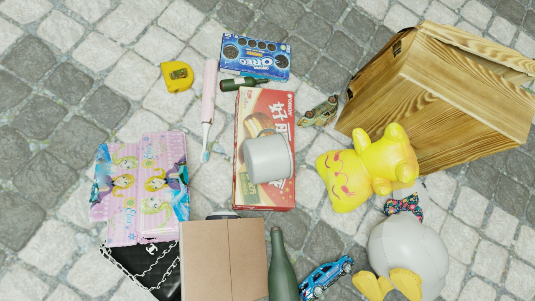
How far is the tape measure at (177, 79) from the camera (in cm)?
76.7
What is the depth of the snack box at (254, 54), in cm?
81.6
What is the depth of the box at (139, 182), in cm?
64.3
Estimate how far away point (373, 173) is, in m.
0.685
